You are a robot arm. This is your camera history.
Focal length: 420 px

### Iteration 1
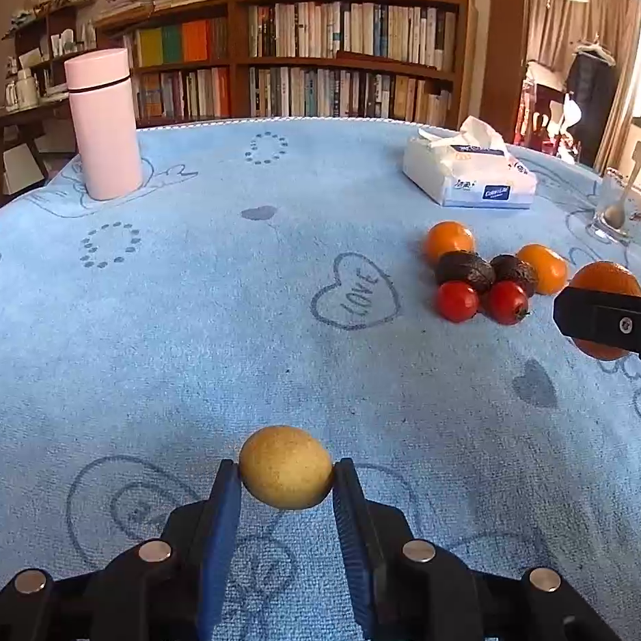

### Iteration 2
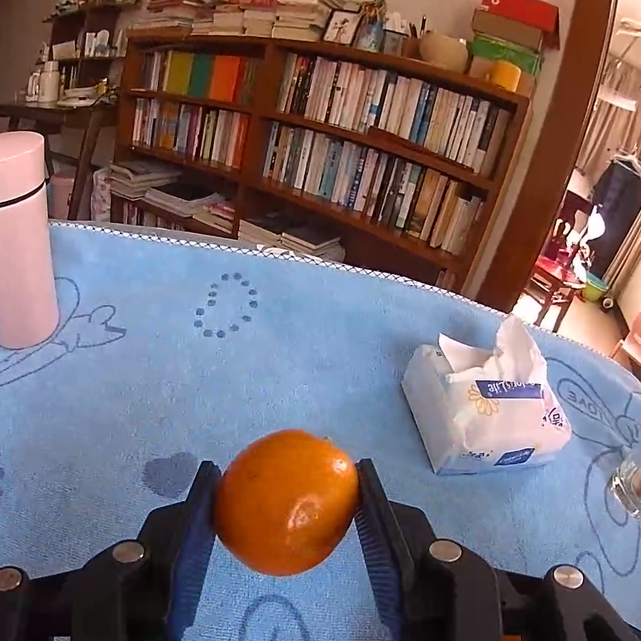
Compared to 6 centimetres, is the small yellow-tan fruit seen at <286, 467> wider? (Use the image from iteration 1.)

No

